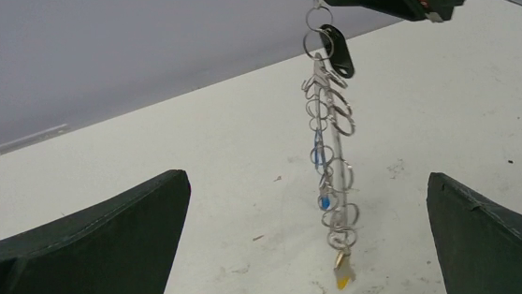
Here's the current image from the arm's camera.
To grab the black-tagged key located at (340, 55), do I steer left or right?

right

Teleop check — nudging the hand 20 centimeters forward, would it still be short of the black-tagged key located at (340, 55)? (yes/no)

no

